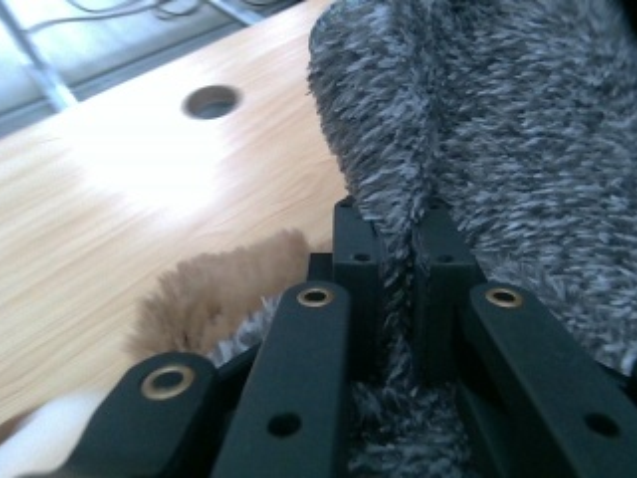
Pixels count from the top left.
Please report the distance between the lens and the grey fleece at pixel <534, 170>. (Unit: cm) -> 14.1cm
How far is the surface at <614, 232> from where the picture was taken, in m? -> 0.133m
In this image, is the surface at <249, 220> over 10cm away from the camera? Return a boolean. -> True
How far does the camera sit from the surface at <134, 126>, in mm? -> 375mm
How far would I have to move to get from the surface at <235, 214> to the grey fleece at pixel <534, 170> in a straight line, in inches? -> 8.2in
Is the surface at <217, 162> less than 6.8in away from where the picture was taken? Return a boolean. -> False
